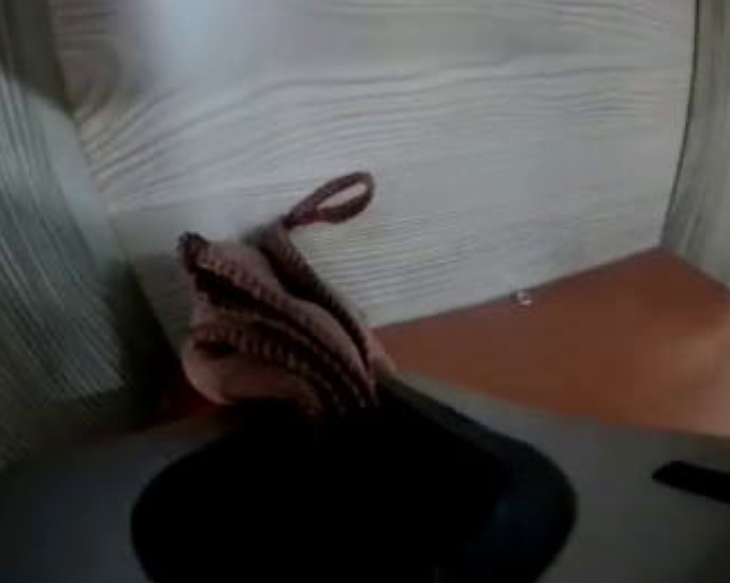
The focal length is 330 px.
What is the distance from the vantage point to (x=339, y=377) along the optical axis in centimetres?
9.4

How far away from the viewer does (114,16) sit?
64 millimetres

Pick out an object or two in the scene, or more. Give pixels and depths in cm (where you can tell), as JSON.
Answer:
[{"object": "pinkish-brown knitted cloth", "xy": [272, 312], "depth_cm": 9.4}, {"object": "reddish floor", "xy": [617, 334]}]

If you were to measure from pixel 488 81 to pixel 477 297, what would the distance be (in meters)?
0.103

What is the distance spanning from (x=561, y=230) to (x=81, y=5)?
0.221m

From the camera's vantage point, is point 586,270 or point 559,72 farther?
point 586,270

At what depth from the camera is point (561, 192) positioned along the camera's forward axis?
14.4 centimetres

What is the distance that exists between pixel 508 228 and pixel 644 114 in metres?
0.100

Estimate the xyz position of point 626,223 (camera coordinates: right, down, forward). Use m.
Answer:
(0.156, -0.033, 0.170)

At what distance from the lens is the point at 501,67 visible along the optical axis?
0.102 meters

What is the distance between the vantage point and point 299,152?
0.106 metres

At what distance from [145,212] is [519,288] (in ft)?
0.582

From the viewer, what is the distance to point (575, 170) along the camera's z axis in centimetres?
13.8

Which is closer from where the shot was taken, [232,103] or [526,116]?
[232,103]

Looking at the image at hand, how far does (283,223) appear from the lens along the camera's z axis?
0.118 meters

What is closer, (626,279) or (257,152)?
(257,152)

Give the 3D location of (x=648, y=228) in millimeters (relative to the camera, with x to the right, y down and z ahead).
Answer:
(184, -31, 180)

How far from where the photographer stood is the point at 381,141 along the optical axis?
0.110 m
